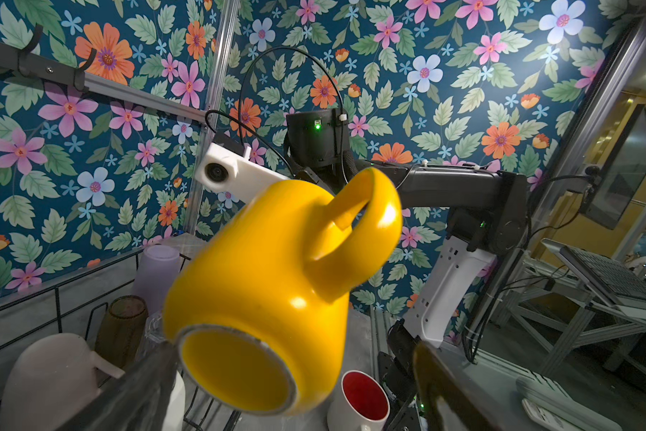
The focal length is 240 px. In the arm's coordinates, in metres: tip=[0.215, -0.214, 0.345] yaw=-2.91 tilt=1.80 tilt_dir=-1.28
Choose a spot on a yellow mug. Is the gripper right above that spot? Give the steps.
Yellow mug: pixel (256, 308)
Going straight down, the gripper lands at: (294, 357)
Error right in the picture ≈ -0.019 m
Error up in the picture ≈ -0.006 m (as if seen from straight overhead; perspective puts the point's pixel above the landing spot)
Picture right, in the arm's axes = (cos(yaw), sin(yaw)) = (cos(-2.91), sin(-2.91)) = (-0.973, -0.230)
Picture up, in the arm's axes = (-sin(yaw), cos(yaw)) = (0.230, -0.973)
Move = error right × picture right + error up × picture up = -0.019 × (-0.973, -0.230) + (-0.006) × (0.230, -0.973) = (0.017, 0.010) m
New position = tip + move = (0.215, -0.214) + (0.017, 0.010) = (0.232, -0.204) m
Distance to move = √(0.017² + 0.010²) = 0.01972 m
Lined up (within 0.02 m)? 0.01972 < 0.02, so yes
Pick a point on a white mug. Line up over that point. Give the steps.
White mug: pixel (368, 400)
Going straight down, the gripper lands at: (294, 357)
Error right in the picture ≈ 0.215 m
Error up in the picture ≈ 0.270 m (as if seen from straight overhead; perspective puts the point's pixel below the landing spot)
Picture right, in the arm's axes = (cos(yaw), sin(yaw)) = (cos(-2.91), sin(-2.91)) = (-0.973, -0.230)
Picture up, in the arm's axes = (-sin(yaw), cos(yaw)) = (0.230, -0.973)
Move = error right × picture right + error up × picture up = 0.215 × (-0.973, -0.230) + 0.270 × (0.230, -0.973) = (-0.147, -0.312) m
New position = tip + move = (0.215, -0.214) + (-0.147, -0.312) = (0.068, -0.526) m
Distance to move = √((-0.147)² + (-0.312)²) = 0.345 m
Lined up before moving (within 0.02 m)? 0.345 ≥ 0.02, so no
